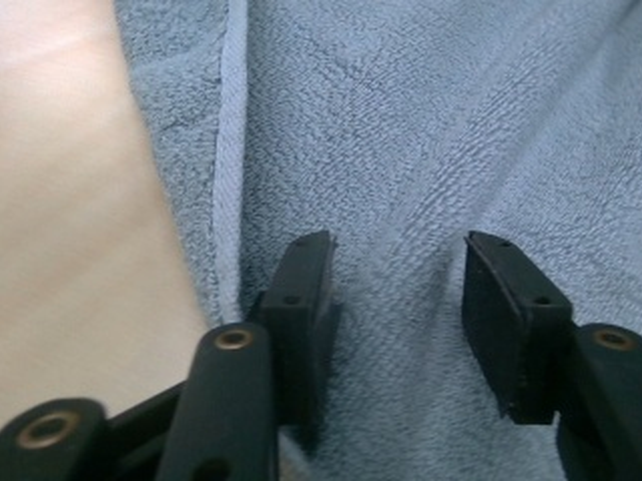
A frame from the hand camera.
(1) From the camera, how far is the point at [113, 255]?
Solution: Approx. 0.118 meters
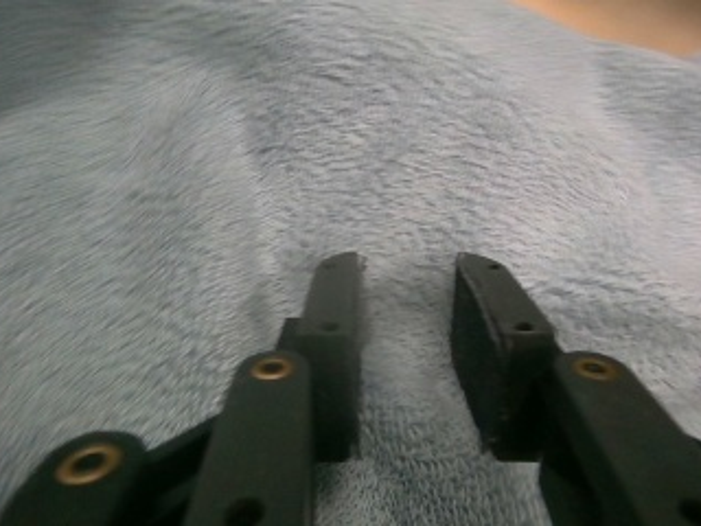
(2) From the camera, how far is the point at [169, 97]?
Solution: Approx. 0.131 meters
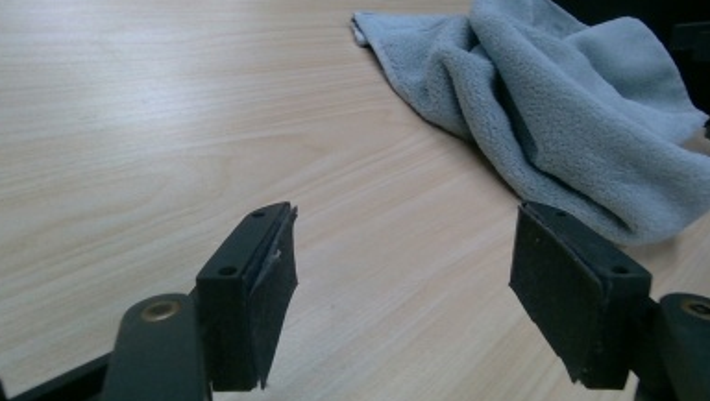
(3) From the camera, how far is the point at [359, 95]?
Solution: Approx. 0.288 meters
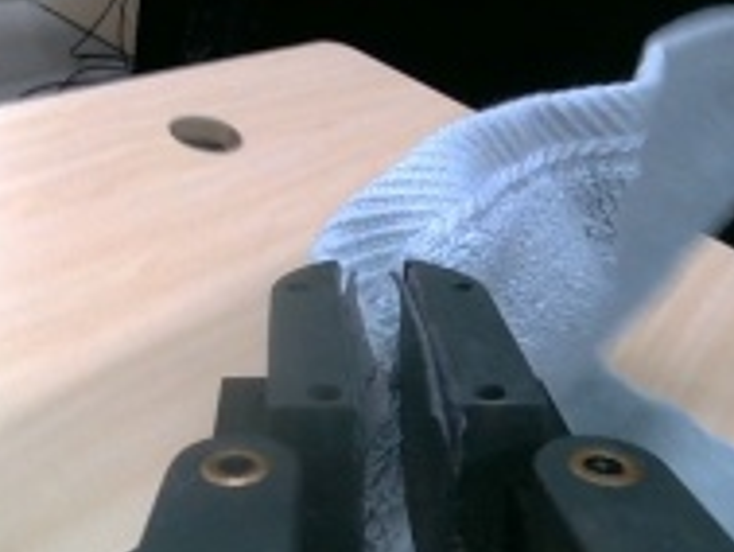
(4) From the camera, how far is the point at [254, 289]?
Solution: Approx. 0.435 meters
